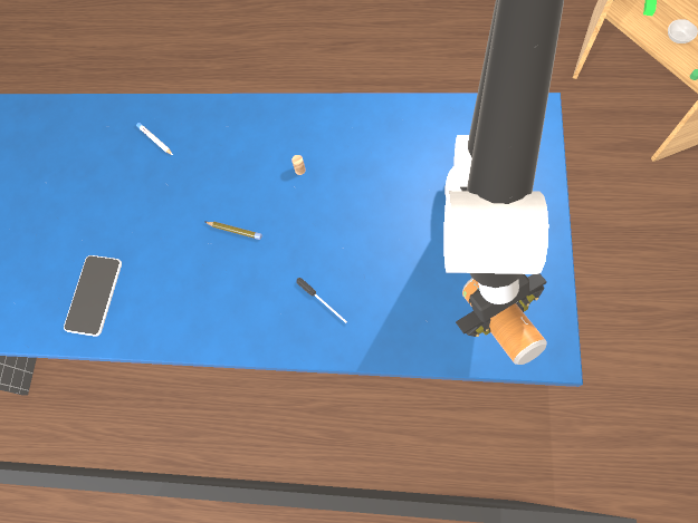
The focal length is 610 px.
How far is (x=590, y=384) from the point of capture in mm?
1749

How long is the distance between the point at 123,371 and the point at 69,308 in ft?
2.42

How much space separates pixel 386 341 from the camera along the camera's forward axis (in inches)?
43.78

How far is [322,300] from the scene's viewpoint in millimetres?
1137

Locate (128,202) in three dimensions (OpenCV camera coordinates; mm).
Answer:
(-456, -123, 1242)

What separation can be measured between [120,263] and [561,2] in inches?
35.76

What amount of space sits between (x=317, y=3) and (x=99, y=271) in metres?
1.51

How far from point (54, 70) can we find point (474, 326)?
207.5 cm

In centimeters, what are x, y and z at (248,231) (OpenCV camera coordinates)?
(-19.8, -5.9, 119.0)

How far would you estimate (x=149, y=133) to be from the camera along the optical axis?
4.214 feet

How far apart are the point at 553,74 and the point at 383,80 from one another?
0.58 metres

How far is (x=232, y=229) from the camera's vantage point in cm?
119.4

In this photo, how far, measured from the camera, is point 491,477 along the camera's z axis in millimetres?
1682

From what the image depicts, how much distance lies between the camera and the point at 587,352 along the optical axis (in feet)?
5.83

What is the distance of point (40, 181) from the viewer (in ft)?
4.18

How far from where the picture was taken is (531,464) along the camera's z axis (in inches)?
66.45

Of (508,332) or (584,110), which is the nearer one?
(508,332)

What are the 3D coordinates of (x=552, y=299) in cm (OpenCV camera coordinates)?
(36.6, 6.8, 112.0)

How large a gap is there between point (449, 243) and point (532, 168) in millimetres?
118
